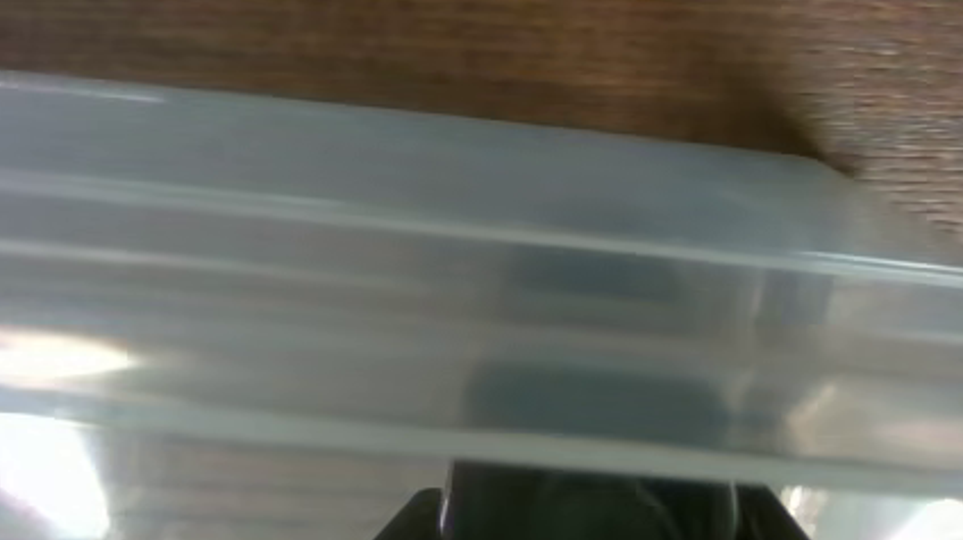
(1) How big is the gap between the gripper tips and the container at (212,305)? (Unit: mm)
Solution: 88 mm
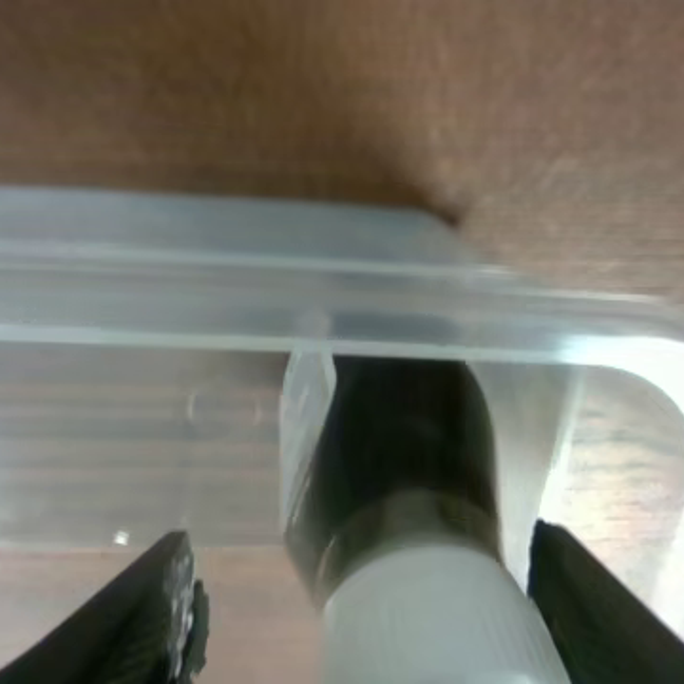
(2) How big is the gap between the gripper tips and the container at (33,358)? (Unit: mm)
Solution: 117 mm
